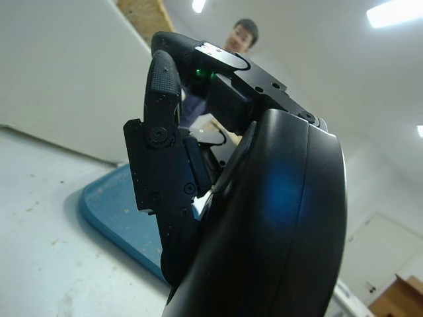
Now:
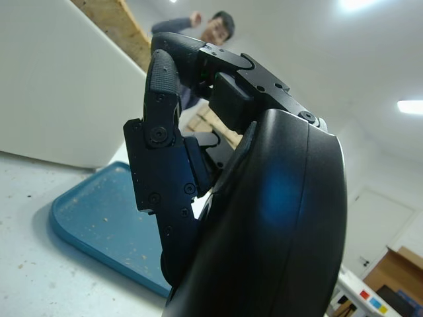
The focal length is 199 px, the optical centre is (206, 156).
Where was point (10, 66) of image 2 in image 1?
[60, 63]
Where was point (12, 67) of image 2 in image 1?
[61, 64]
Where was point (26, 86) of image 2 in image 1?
[70, 83]
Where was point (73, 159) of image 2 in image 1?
[99, 153]
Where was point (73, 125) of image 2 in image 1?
[104, 121]
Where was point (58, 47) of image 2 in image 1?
[102, 50]
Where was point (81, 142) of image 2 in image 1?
[109, 138]
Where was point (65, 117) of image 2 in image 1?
[99, 113]
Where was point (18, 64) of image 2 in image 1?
[66, 62]
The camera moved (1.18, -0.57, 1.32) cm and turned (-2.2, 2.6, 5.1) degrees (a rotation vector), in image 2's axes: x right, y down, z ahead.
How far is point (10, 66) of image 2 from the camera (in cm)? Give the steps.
In image 1: (60, 63)
Lens distortion: too large to triangulate
Depth by eye: about 16.4 cm
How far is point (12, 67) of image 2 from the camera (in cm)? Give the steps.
In image 1: (61, 64)
Lens distortion: too large to triangulate
Depth by eye: about 16.5 cm
